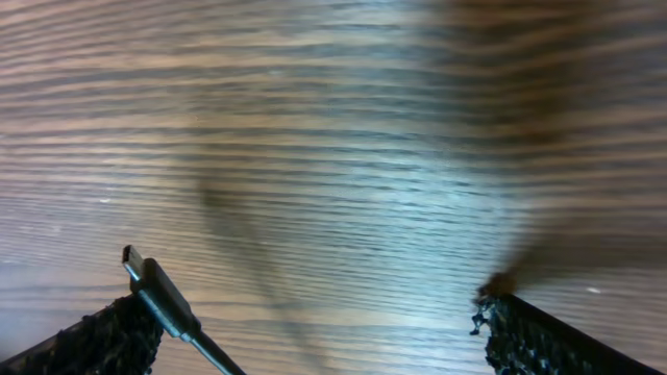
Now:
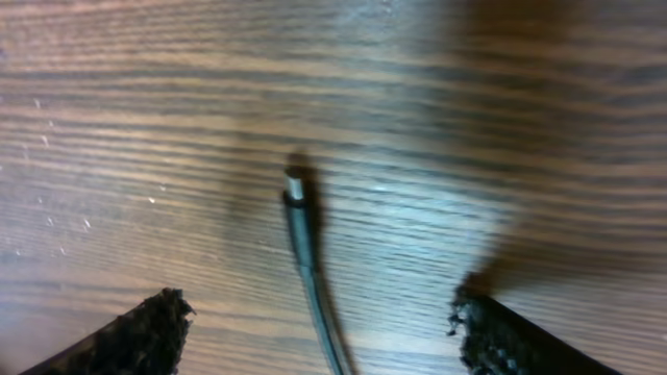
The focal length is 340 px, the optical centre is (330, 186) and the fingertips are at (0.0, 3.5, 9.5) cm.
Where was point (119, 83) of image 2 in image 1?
[45, 93]
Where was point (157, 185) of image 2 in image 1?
[104, 186]
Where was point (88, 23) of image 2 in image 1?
[3, 37]
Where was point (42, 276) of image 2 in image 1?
[32, 281]
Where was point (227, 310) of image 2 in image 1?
[196, 299]
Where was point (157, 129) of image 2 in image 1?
[90, 133]
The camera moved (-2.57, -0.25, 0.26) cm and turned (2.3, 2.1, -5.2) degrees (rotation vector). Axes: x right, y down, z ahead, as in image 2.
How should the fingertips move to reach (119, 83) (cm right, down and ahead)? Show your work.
Match in image 1: (45, 93)
Lens distortion: small
With the camera's turn undone = (45, 93) rotated by (-2.3, -2.1, 5.2) degrees = (36, 78)
Parallax in x = 36 - 119 = -83 px
Pixels from centre = 36 - 330 = -294 px
Depth = (focal length × move right - pixels from centre × move ahead) / parallax = (340 × (-2.57) - (-294) × 0.26) / (-83) = (-873.8 - (-76.44)) / (-83) = -797.36 / (-83) = 9.6 cm
Right of the camera = (x - centre x) × depth / focal length = (119 - 330) × 9.6 / 340 = -6.0 cm
Down from the camera = (y - centre y) × depth / focal length = (83 - 186) × 9.6 / 340 = -2.9 cm
From the fingertips = (right, down, depth) - fingertips = (-6.0, -2.9, 9.6) - (0.0, 3.5, 9.5) = (-6.0, -6.4, 0.1) cm
Would the fingertips close on that exact spot? no
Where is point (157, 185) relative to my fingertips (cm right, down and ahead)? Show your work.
Match in image 1: (104, 186)
Lens distortion: small
With the camera's turn undone = (104, 186) rotated by (-2.3, -2.1, 5.2) degrees = (86, 178)
Parallax in x = 86 - 157 = -71 px
Pixels from centre = 86 - 330 = -244 px
Depth = (focal length × move right - pixels from centre × move ahead) / parallax = (340 × (-2.57) - (-244) × 0.26) / (-71) = (-873.8 - (-63.44)) / (-71) = -810.36 / (-71) = 11.4 cm
Right of the camera = (x - centre x) × depth / focal length = (157 - 330) × 11.4 / 340 = -5.8 cm
Down from the camera = (y - centre y) × depth / focal length = (185 - 186) × 11.4 / 340 = 0.0 cm
From the fingertips = (right, down, depth) - fingertips = (-5.8, 0.0, 11.4) - (0.0, 3.5, 9.5) = (-5.8, -3.5, 1.9) cm
Would the fingertips close on that exact spot? no
